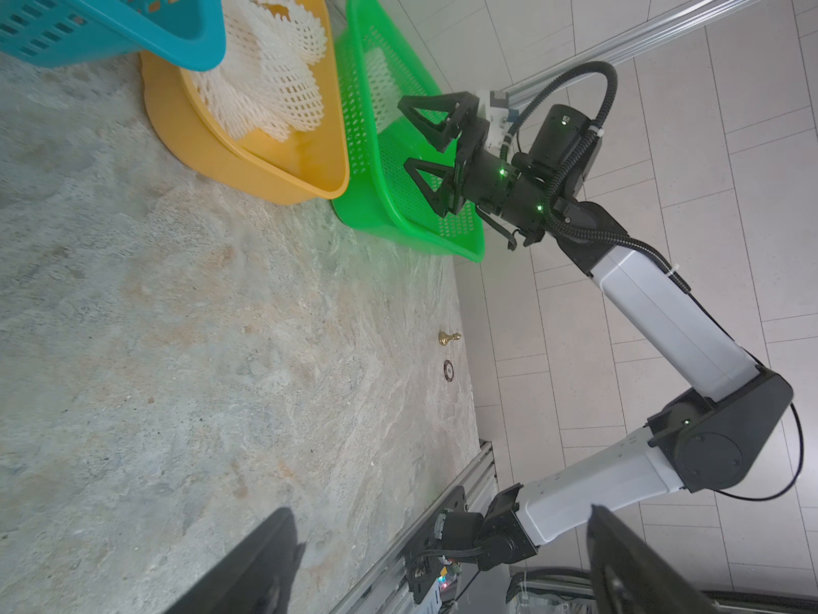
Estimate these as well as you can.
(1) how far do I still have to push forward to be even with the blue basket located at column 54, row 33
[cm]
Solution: 14.5 centimetres
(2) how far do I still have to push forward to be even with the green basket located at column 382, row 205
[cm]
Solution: 32.2 centimetres
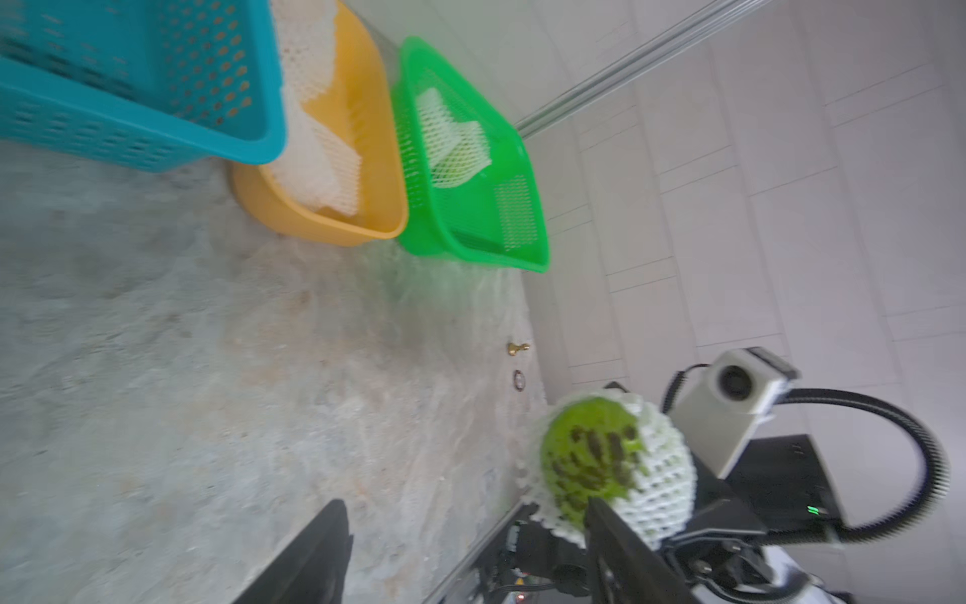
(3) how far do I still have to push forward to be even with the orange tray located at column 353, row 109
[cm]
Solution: 39.2 centimetres
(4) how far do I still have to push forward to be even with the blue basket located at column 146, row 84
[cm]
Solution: 23.0 centimetres
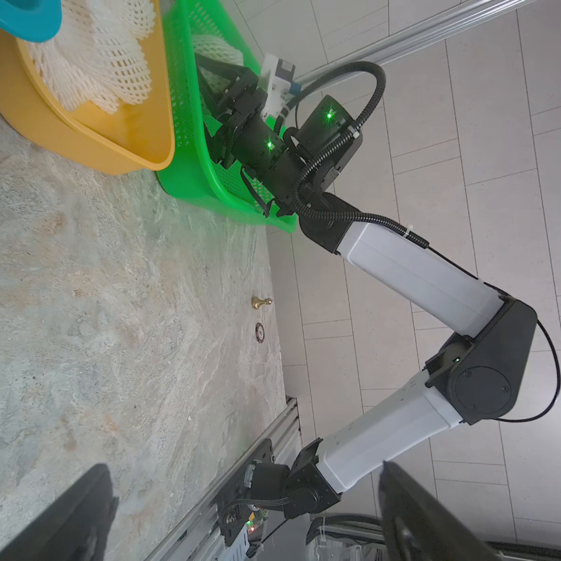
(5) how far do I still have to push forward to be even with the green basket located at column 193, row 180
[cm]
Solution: 32.3 centimetres
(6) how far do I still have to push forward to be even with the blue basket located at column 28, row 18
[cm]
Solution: 14.4 centimetres
